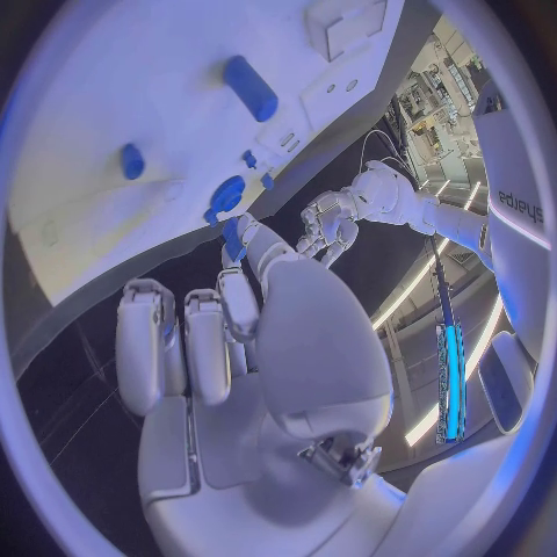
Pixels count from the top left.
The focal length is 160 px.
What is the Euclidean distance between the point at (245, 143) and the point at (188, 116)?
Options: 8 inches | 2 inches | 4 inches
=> 4 inches
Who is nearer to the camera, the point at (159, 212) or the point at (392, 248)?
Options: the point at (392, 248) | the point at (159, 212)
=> the point at (159, 212)
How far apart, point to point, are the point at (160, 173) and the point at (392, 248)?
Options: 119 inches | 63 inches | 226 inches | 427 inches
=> 63 inches
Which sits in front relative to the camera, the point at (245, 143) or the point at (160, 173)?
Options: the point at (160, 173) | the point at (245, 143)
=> the point at (160, 173)
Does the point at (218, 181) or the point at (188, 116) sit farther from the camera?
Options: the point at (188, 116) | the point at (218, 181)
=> the point at (218, 181)
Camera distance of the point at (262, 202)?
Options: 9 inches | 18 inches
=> 18 inches
